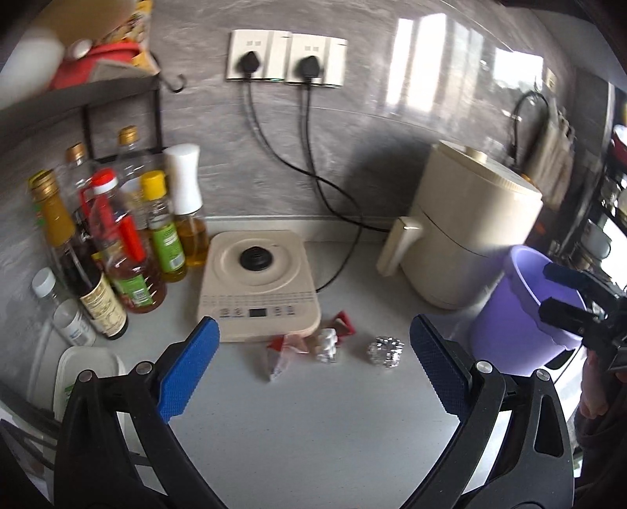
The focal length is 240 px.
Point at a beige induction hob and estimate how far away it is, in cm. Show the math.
Location: (257, 282)
Opposite edges: (200, 287), (314, 285)
Size in pixels = √((314 − 200)² + (287 − 285)²) = 114 px
True size ≈ 17.2 cm
Depth = focal length × true size / size in pixels = 240 × 17.2 / 114 = 36.2 cm
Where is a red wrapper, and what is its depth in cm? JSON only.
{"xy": [343, 323], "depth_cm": 32.3}
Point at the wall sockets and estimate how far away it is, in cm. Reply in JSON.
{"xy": [286, 59], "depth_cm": 27.4}
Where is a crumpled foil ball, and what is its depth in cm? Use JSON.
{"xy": [386, 351], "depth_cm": 27.8}
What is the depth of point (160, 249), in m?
0.31
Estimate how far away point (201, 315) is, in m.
0.29
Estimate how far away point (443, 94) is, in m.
0.34
